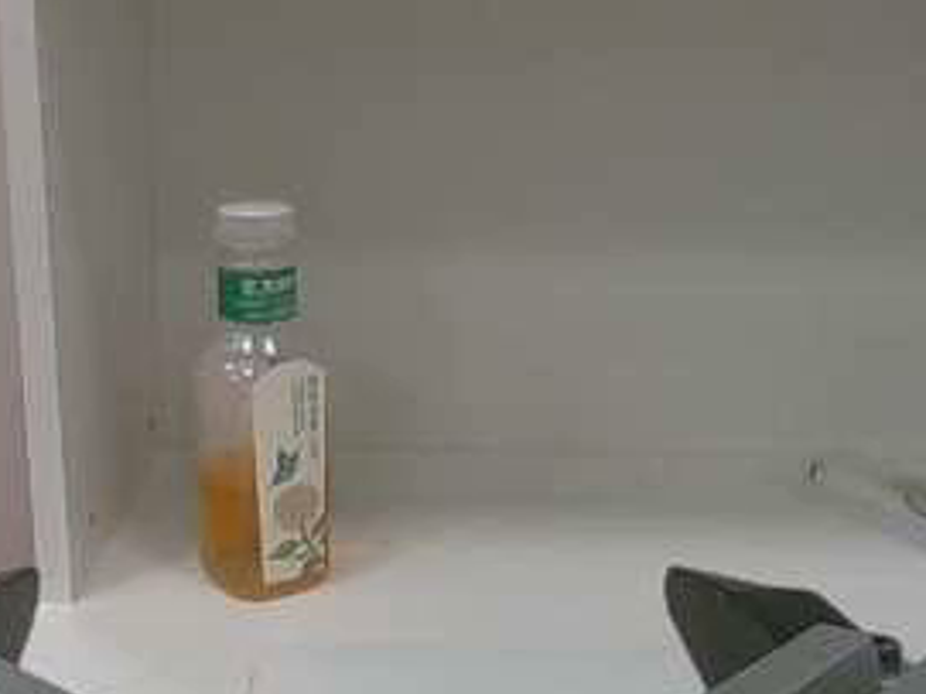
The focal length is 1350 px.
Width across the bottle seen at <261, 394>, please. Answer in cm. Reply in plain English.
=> Edge to edge, the bottle seen at <261, 394> spans 6.7 centimeters.
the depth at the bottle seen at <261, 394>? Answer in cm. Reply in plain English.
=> The bottle seen at <261, 394> appears at a camera distance of 67.2 centimeters.
